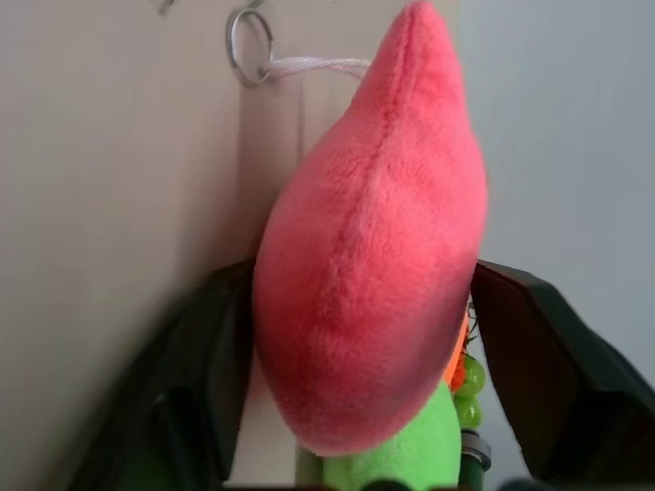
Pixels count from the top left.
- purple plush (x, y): not in view
- the toy at <368, 266> distance from lens: 6.5 centimeters
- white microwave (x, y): not in frame
- pixel <355, 205> depth: 6.8 centimeters
- pixel of the green plush: <398, 460>
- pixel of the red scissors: red scissors not found
- distance pixel <322, 173> to pixel <375, 336>: 3.1 centimeters
